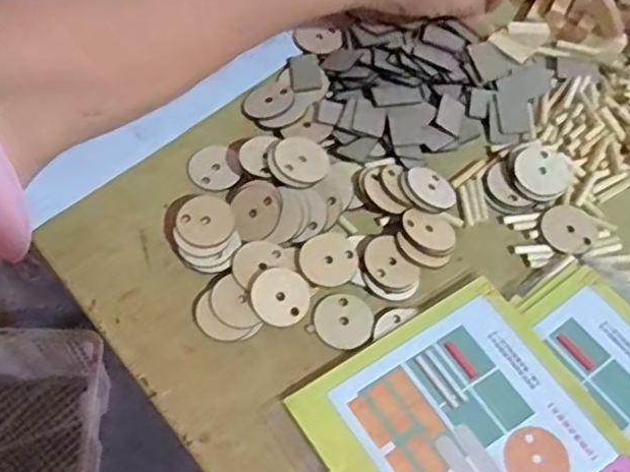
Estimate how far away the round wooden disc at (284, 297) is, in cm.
36.5
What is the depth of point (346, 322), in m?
0.365
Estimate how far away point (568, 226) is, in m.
0.386
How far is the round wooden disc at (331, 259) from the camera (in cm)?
37.6
